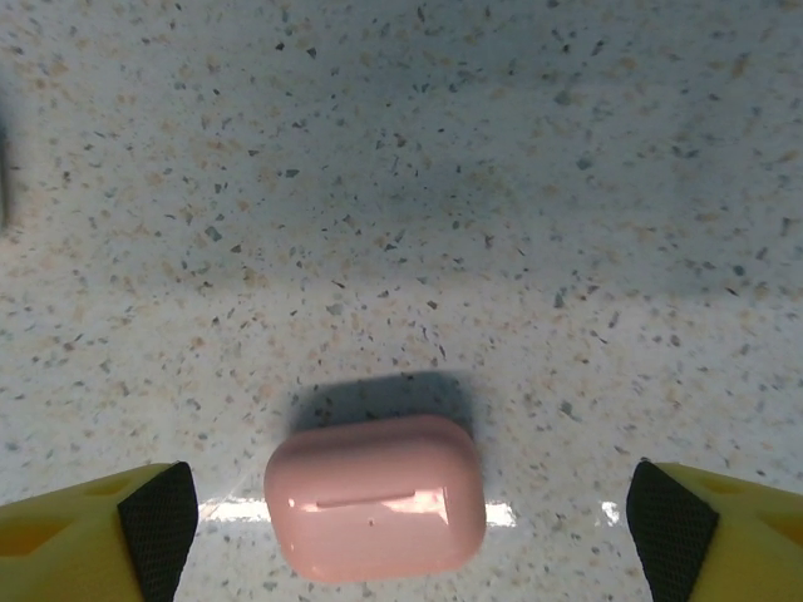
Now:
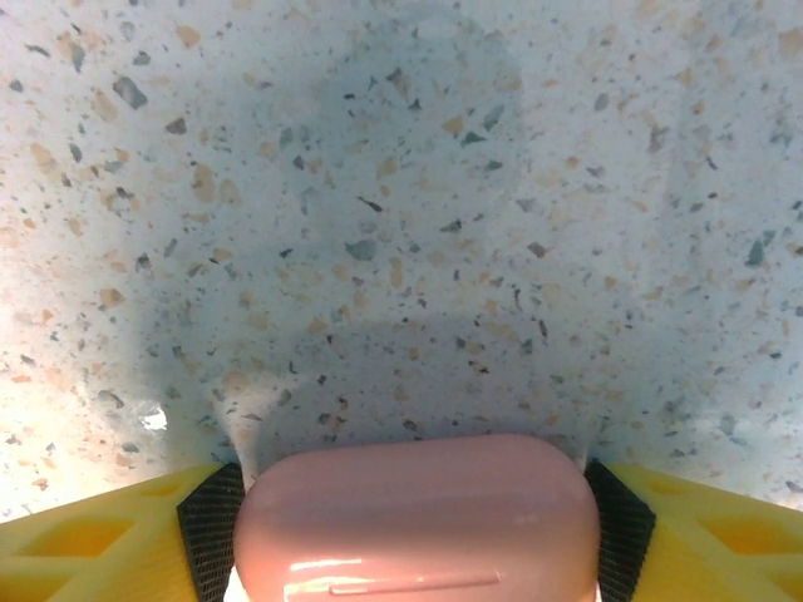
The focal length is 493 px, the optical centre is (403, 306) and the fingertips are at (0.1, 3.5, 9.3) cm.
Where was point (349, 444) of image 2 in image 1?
[333, 424]
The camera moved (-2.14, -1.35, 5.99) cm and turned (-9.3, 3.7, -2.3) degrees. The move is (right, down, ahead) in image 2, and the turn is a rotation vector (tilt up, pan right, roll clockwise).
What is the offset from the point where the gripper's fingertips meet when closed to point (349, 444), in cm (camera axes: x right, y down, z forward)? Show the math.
Same point in image 1: (333, 424)
Lens distortion: small
Corrected for the turn = (333, 424) rotated by (9.3, -3.7, 2.3) degrees = (299, 339)
Parallax in y = 339 - 444 = -105 px
Pixels from centre = 339 - 306 = 33 px
Depth = (focal length * move down - pixels from centre * move ahead) / parallax = (493 * (-1.35) - 33 * 5.99) / (-105) = (-665.55 - 197.67) / (-105) = -863.22 / (-105) = 8.2 cm
Right of the camera = (x - centre x) * depth / focal length = (349 - 403) * 8.2 / 493 = -0.9 cm
Down from the camera = (y - centre y) * depth / focal length = (444 - 306) * 8.2 / 493 = 2.3 cm
From the fingertips = (right, down, depth) - fingertips = (-0.9, 2.3, 8.2) - (0.1, 3.5, 9.3) = (-1.0, -1.2, -1.1) cm
Between the fingers? maybe
